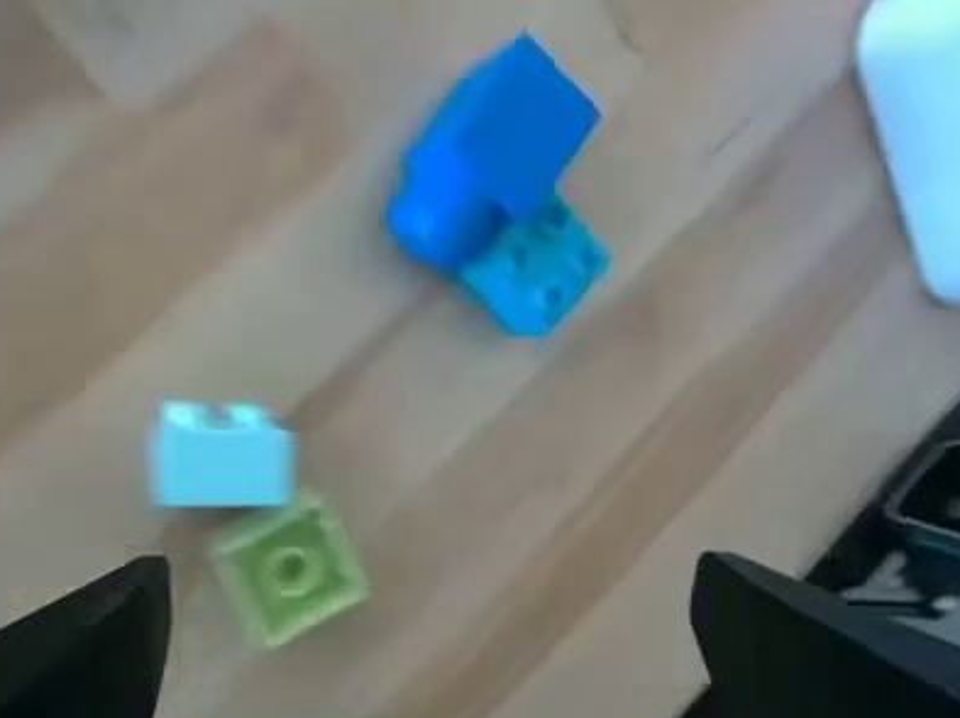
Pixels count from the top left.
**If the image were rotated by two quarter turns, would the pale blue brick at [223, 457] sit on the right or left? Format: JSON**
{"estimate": "right"}

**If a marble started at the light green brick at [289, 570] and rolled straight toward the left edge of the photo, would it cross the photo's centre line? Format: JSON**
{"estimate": "no"}

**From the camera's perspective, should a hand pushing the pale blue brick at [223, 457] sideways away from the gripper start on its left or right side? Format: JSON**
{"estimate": "right"}

